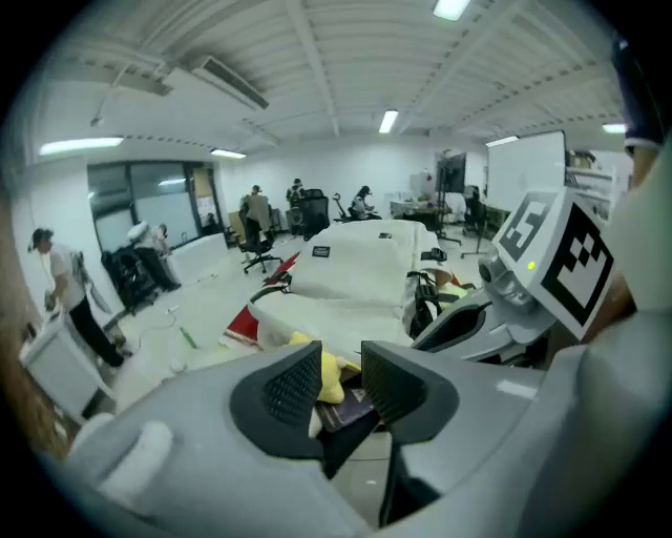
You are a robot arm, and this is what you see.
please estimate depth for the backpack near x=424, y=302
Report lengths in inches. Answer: Looks like 9.6 inches.
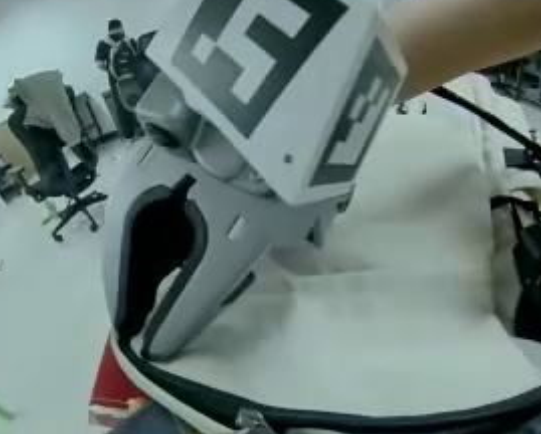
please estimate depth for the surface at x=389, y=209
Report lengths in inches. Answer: Looks like 10.3 inches.
